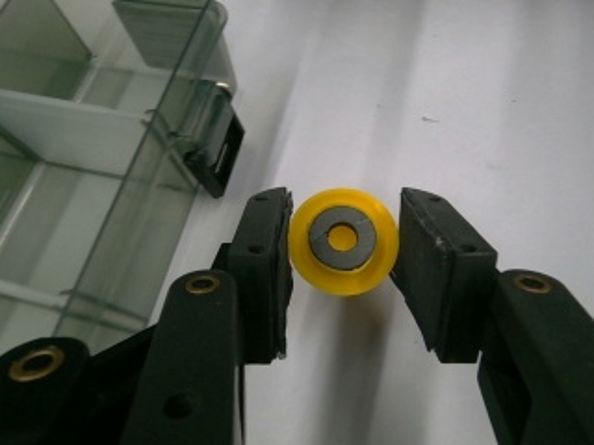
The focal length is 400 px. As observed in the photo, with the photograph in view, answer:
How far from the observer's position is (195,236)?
5.38 inches

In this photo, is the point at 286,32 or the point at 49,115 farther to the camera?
the point at 286,32

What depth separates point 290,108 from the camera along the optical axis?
153 mm

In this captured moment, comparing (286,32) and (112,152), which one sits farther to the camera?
(286,32)

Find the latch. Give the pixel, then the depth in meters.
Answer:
[216, 154], 0.122 meters

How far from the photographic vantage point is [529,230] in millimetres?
126

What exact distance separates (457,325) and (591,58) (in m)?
0.14

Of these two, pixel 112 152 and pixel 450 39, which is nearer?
pixel 112 152

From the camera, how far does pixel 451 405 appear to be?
4.32 inches

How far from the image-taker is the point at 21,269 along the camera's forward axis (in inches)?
5.40

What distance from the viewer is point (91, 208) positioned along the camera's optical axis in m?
0.14

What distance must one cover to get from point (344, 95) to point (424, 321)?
9.8 cm

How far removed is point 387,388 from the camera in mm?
113

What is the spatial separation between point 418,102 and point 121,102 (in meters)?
0.12

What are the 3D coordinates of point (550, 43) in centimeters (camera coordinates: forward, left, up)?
(15.4, -10.1, 7.1)

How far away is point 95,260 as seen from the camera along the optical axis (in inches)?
3.61

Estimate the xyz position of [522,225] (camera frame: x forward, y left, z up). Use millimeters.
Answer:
(127, -74, -1)

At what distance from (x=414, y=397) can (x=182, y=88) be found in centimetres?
10.8
